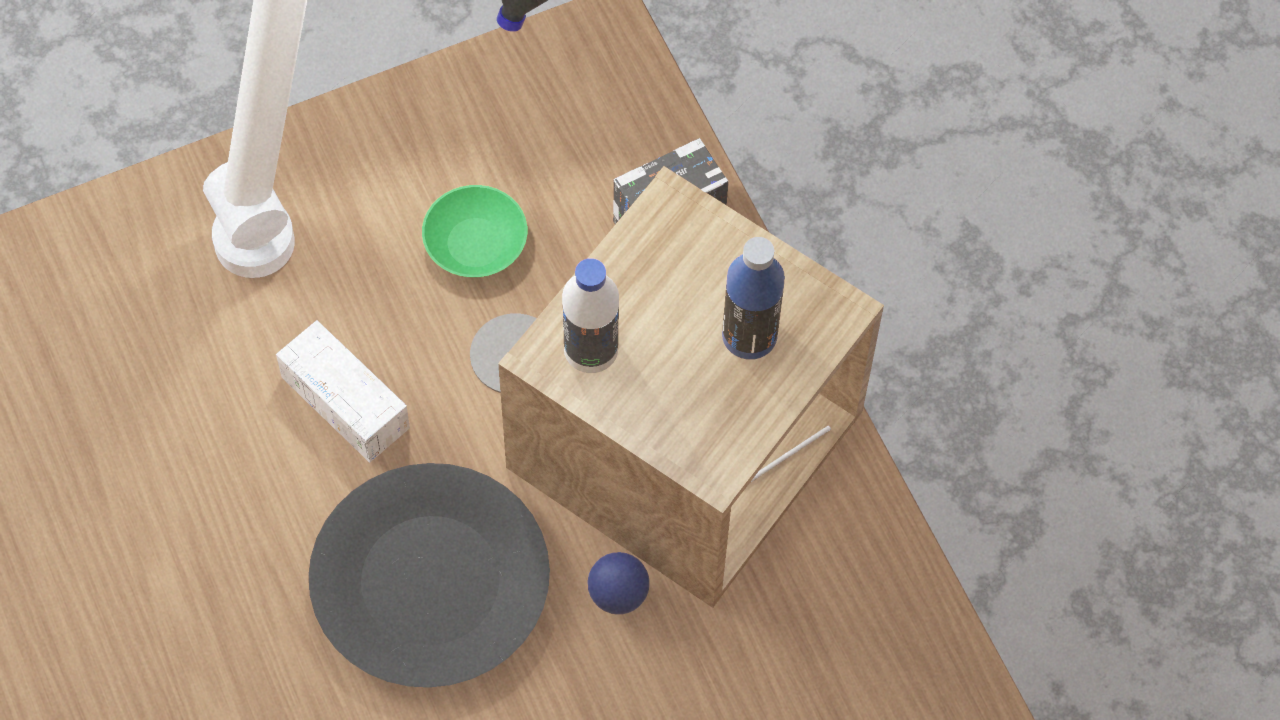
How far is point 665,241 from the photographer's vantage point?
2.853 metres

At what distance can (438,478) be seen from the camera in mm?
2994

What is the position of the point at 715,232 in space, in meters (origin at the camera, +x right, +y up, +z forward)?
(0.079, 0.134, 2.859)

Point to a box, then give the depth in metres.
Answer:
(343, 391), 2.994 metres

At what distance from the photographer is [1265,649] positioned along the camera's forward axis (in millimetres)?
3801

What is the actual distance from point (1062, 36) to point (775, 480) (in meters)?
1.489

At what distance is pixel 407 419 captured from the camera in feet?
9.899

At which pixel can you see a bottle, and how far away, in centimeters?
[590, 318], 267.8 centimeters

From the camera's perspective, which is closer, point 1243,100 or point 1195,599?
point 1195,599

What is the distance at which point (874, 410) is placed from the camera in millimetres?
3957

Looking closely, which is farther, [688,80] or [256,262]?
[688,80]

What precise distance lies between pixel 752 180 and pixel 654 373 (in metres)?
1.379

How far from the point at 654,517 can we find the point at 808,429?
0.265m

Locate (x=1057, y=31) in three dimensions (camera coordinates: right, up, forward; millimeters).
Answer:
(651, 512, 4251)

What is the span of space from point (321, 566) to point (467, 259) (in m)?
0.414

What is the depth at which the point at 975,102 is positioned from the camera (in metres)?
4.192

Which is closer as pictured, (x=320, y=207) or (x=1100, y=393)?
(x=320, y=207)

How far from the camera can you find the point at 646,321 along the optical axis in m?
2.811

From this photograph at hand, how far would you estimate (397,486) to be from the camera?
2.991m
